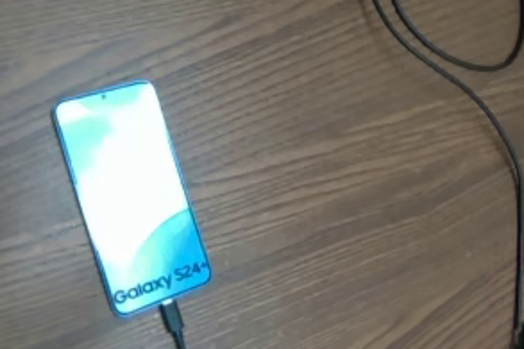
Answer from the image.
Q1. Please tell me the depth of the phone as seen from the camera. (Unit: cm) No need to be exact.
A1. approximately 42 cm

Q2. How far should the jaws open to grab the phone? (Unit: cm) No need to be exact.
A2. approximately 7 cm

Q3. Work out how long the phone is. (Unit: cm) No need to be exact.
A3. approximately 16 cm

